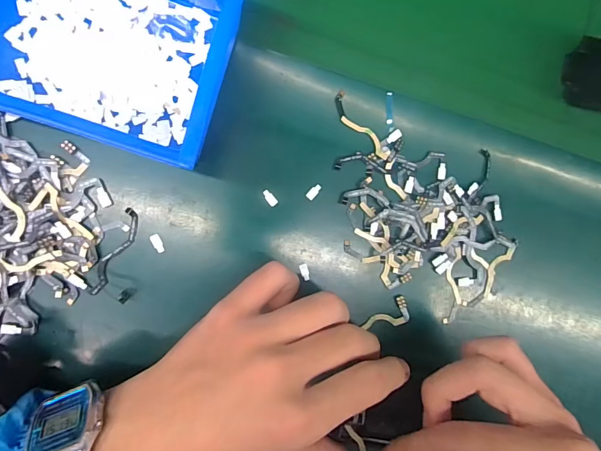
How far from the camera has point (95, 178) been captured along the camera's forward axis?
0.219 meters

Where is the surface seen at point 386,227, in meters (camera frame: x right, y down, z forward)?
(0.055, 0.001, 0.251)

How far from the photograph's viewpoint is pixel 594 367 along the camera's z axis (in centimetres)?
28.4

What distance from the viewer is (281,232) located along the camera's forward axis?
9.52 inches

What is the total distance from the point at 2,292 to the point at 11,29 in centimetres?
14.2

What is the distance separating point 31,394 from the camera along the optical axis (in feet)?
0.641

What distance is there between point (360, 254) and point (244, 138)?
0.337ft

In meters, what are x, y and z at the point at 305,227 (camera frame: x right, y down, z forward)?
(0.003, 0.001, 0.244)

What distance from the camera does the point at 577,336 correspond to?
0.279 metres

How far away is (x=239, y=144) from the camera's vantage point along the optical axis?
0.761ft

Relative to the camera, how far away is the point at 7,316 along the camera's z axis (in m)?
0.214

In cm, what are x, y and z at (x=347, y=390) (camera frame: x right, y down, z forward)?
(2.1, 7.6, 17.8)

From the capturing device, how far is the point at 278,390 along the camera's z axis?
169mm

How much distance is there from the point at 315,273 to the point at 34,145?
0.592 feet

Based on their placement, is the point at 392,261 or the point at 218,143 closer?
the point at 218,143

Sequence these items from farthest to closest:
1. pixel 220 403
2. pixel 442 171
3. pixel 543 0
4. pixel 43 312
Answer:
1. pixel 543 0
2. pixel 442 171
3. pixel 43 312
4. pixel 220 403

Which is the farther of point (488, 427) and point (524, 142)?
point (524, 142)

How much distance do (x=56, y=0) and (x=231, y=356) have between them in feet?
0.701

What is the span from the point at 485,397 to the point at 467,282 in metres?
0.086

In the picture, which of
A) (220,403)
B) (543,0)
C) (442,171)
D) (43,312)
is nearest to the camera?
(220,403)

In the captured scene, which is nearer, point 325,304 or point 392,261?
point 325,304

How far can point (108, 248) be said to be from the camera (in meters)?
0.223

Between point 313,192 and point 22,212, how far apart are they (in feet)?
0.542
